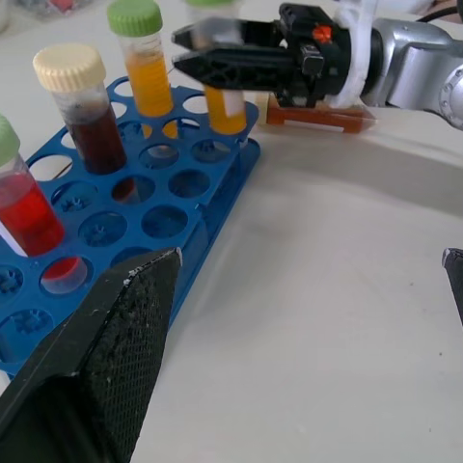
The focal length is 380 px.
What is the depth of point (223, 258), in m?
0.273
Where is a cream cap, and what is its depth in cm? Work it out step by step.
Location: (68, 68)
Edges: (36, 75), (100, 59)
Size in the image = sqrt((100 - 36)**2 + (75 - 59)**2) = 66 px
Actual size ~ 3.4 cm
Distance from the camera = focal length * actual size / size in the image = 380 * 3.4 / 66 = 19.6 cm
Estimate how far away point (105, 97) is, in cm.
22.7
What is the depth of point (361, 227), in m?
0.299
